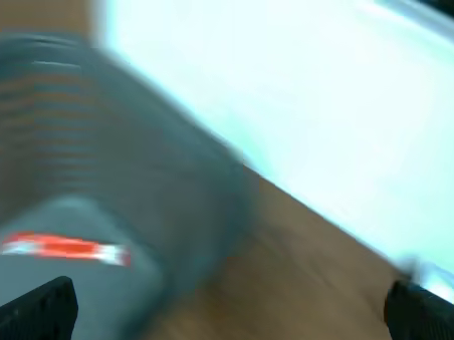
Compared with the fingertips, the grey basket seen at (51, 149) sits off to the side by 23.2 cm to the left.
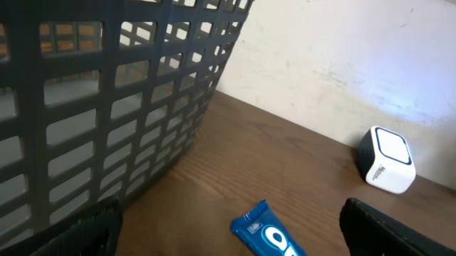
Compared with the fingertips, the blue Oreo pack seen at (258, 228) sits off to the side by 3.5 cm to the right.
